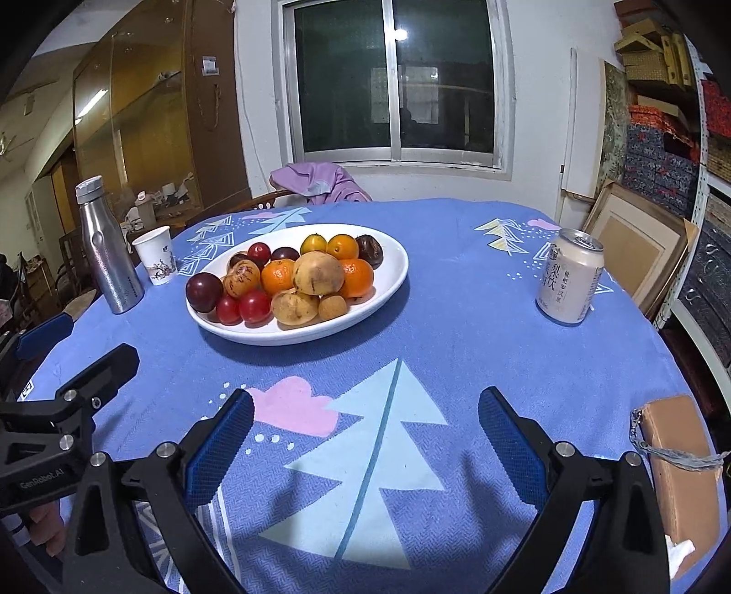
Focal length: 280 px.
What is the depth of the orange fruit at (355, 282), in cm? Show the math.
Physical span ≈ 3.9 cm
Endpoints: (354, 297), (357, 258)
Span in the image = sqrt((357 - 354)^2 + (297 - 258)^2) = 39 px
Depth = focal length * physical span / span in the image = 280 * 3.9 / 39 = 28.0 cm
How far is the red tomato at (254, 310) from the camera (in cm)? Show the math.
Physical span ≈ 3.3 cm
Endpoints: (254, 323), (255, 289)
Span in the image = sqrt((255 - 254)^2 + (323 - 289)^2) = 34 px
Depth = focal length * physical span / span in the image = 280 * 3.3 / 34 = 27.2 cm
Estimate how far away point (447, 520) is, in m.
0.126
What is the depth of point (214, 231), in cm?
54.2
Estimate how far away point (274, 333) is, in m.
0.211
